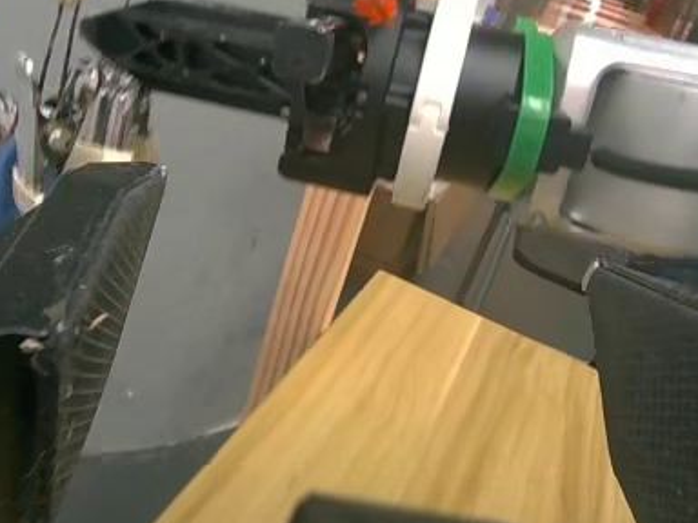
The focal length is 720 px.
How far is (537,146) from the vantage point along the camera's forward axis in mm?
188

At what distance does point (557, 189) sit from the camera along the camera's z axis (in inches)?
7.83

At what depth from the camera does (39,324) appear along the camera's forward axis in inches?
2.38

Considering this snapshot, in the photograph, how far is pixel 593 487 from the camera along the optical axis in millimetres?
414

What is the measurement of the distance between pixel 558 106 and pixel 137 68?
113 mm

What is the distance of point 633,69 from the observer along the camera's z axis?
0.184 metres

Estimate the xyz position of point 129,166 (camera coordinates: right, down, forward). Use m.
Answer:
(-0.028, -0.012, 0.089)

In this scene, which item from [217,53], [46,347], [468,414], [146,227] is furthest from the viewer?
[468,414]

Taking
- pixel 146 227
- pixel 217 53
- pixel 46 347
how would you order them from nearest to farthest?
pixel 46 347 → pixel 146 227 → pixel 217 53

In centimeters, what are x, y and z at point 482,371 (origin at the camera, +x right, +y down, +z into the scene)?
(8.8, 7.2, 48.4)

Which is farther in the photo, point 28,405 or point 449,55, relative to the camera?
point 449,55

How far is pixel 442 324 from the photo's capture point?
0.523m

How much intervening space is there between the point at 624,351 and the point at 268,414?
1.143ft

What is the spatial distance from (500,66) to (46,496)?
0.154 meters

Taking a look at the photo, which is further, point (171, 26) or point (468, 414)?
point (468, 414)

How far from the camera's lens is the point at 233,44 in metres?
0.178

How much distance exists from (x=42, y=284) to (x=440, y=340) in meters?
0.453

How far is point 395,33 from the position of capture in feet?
0.594

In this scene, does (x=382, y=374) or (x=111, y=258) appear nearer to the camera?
(x=111, y=258)

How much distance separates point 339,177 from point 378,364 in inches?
11.20

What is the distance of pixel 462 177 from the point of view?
19.8 centimetres

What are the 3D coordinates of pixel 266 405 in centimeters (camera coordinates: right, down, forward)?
(-4.9, 8.5, 43.0)

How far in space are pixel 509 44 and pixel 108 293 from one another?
0.148 metres
